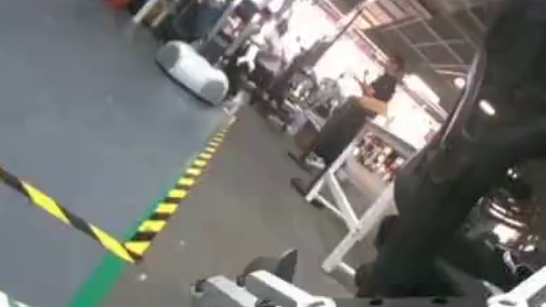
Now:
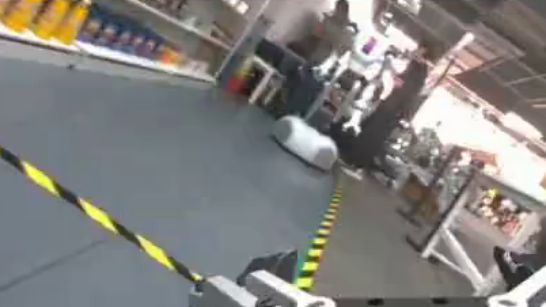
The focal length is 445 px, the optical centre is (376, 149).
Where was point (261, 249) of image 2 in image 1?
[123, 173]
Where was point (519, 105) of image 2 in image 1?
[422, 68]
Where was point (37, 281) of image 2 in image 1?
out of view
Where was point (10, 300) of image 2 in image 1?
out of view
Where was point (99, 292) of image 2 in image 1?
out of view
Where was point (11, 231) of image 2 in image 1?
out of view
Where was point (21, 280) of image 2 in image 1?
out of view
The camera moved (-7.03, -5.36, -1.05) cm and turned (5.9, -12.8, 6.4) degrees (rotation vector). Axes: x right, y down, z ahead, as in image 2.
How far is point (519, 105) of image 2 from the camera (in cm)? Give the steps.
Match in image 1: (422, 68)
Lens distortion: small
With the camera's turn undone = (422, 68) rotated by (-5.9, 12.8, -6.4) degrees = (518, 102)
Parallax in y = 102 - 105 = -3 px, too small to triangulate
Depth by eye ≈ 692.0 cm
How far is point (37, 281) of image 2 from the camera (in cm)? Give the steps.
Match in image 1: out of view, so can't triangulate
Depth by eye ≈ 88.8 cm
